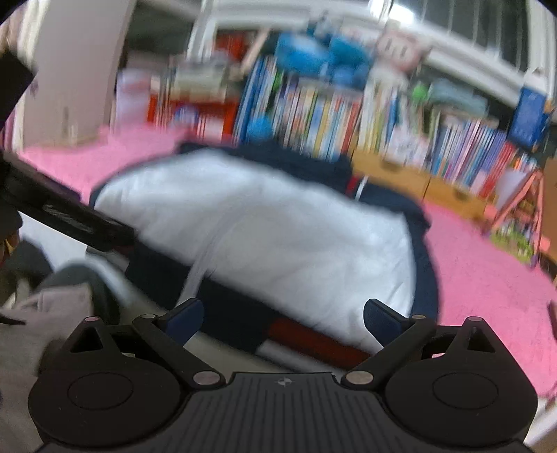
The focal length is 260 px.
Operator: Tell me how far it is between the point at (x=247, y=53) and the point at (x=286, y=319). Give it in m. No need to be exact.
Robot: 0.79m
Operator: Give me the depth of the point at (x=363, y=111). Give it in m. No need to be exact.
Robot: 0.71m
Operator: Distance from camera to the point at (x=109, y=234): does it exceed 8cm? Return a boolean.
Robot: true
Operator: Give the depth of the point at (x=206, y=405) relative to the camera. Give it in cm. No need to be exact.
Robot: 5cm
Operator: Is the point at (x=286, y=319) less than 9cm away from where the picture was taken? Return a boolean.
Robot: false
